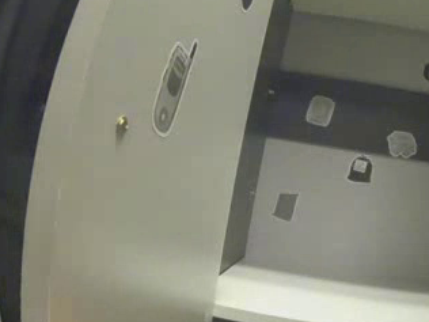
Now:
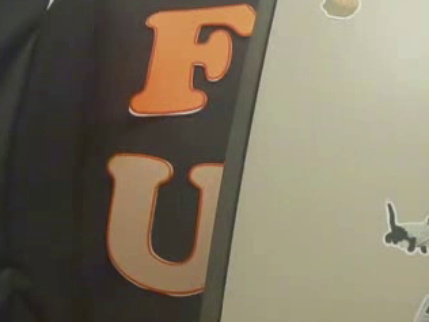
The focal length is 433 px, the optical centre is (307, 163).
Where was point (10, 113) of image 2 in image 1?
[2, 46]
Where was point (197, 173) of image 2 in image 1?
hidden
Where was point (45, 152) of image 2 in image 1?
[35, 84]
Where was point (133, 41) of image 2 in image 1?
out of view
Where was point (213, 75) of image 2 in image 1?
hidden
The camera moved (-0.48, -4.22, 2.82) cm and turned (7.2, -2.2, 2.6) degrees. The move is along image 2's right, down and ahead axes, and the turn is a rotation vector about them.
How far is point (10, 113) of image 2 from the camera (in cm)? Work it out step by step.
Match in image 1: (2, 46)
Lens distortion: too large to triangulate
Estimated depth ≈ 79.5 cm
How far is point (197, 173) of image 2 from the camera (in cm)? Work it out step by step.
Match in image 1: hidden, so can't triangulate
Estimated depth ≈ 87.5 cm
